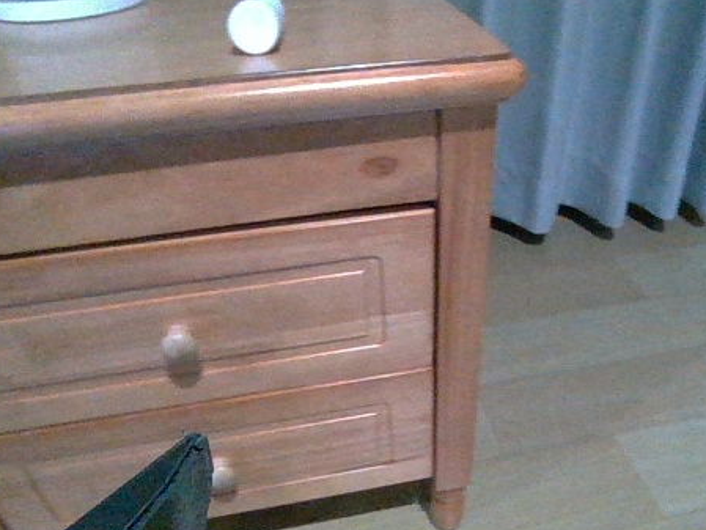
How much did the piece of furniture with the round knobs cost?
The photo can't tell me that.
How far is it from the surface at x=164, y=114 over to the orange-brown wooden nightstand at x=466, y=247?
215mm
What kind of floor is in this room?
The floor is made of pale, wood-look planks.
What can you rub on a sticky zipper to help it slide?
A bit of candle wax
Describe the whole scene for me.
A wooden nightstand with drawers and round knobs fills most of the view, with a small white object and part of another pale item on top. Blue-grey curtains hang behind it on the right, above a plank floor. A dark object, perhaps part of the gripper, pokes in at the bottom left.
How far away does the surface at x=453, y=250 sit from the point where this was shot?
447mm
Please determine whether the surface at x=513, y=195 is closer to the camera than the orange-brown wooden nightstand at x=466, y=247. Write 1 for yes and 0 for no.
0
